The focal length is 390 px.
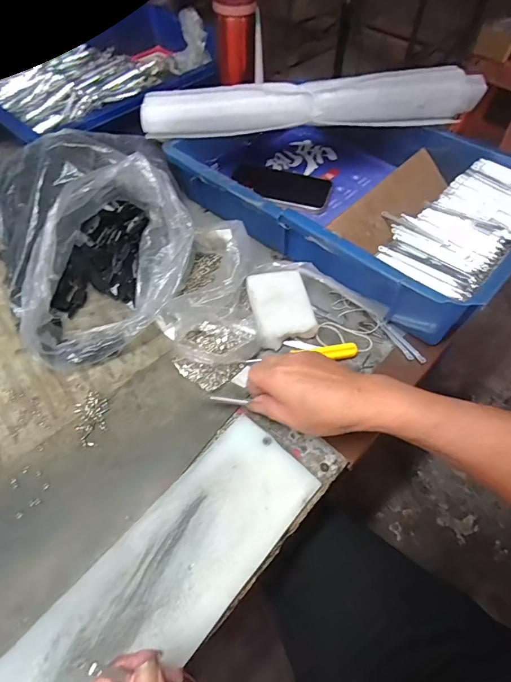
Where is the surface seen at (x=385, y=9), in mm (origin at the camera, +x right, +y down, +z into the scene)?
(535, -1365, 1626)

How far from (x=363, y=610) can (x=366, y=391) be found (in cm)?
23.3

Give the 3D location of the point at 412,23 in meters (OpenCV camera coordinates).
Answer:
(0.601, -1.214, 1.511)

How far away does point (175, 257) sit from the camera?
0.418 metres

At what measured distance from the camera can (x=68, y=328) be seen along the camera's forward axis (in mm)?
431

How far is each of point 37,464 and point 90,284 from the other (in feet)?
0.683

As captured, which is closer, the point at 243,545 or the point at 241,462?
the point at 243,545

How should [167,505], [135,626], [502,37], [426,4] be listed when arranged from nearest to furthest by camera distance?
[135,626] < [167,505] < [502,37] < [426,4]

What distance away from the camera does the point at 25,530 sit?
317 millimetres

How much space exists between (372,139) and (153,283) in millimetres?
394

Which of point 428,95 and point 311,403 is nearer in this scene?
point 311,403

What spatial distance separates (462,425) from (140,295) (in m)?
0.335

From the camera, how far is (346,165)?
0.590 m

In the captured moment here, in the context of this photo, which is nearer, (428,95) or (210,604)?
(210,604)

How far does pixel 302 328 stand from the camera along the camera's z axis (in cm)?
41.2

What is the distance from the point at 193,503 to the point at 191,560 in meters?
0.041

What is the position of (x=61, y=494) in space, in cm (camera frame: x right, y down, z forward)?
(-16.3, 13.0, 33.3)

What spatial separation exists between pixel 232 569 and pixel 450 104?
0.578 m

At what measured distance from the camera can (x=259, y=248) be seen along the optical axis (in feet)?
1.661

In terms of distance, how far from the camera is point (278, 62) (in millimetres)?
1945

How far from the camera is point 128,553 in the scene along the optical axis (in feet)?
0.988

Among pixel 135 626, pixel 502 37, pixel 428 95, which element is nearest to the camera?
pixel 135 626

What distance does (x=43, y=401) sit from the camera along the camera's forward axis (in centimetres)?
38.4
